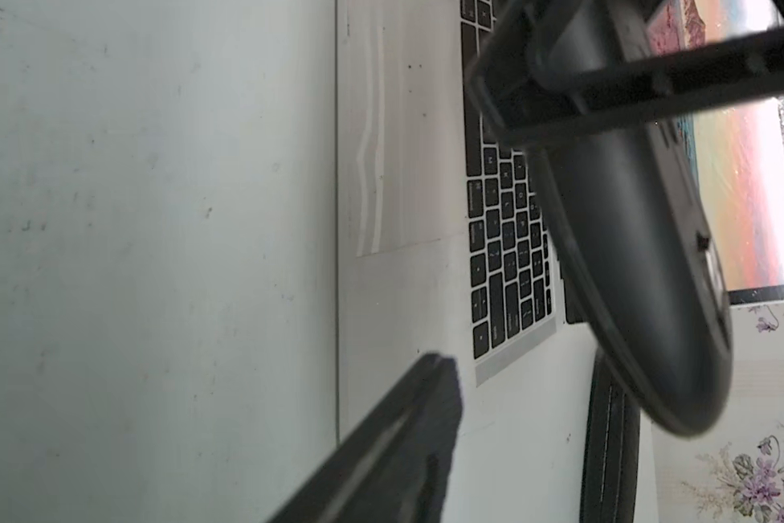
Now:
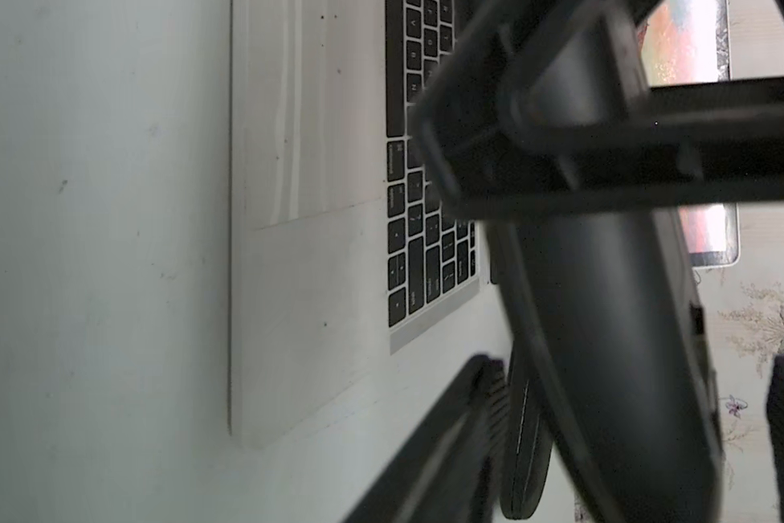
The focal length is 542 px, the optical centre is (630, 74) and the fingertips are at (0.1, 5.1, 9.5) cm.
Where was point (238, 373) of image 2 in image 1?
[345, 391]
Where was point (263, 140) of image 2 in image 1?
[362, 176]
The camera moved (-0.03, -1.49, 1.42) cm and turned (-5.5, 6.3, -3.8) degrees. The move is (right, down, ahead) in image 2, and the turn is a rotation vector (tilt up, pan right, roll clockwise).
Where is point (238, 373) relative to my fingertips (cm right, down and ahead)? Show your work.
In image 1: (345, 391)
Lens distortion: small
Corrected for the turn = (345, 391) rotated by (5.5, -6.3, 3.8) degrees = (261, 322)
Parallax in y = 322 - 373 = -51 px
Pixels from centre = 322 - 74 = 248 px
Depth = (focal length × move down - pixels from centre × move ahead) / parallax = (542 × (-1.49) - 248 × 1.42) / (-51) = (-807.58 - 352.16) / (-51) = -1159.74 / (-51) = 22.7 cm
Right of the camera ≈ -16.5 cm
Down from the camera ≈ 11.7 cm
Offset = (right, down, depth) - fingertips = (-16.5, 11.7, 22.7) - (0.1, 5.1, 9.5) = (-16.6, 6.6, 13.2) cm
Is that point where the fingertips would close? no
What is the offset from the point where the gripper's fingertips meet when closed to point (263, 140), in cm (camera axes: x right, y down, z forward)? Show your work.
In image 1: (362, 176)
Lens distortion: small, but non-square pixels can throw off triangulation
Depth ≈ 23.7 cm
Right of the camera ≈ -16.2 cm
Down from the camera ≈ 2.7 cm
Offset = (right, down, depth) - fingertips = (-16.2, 2.7, 23.7) - (0.1, 5.1, 9.5) = (-16.3, -2.4, 14.2) cm
Is that point where the fingertips would close? no
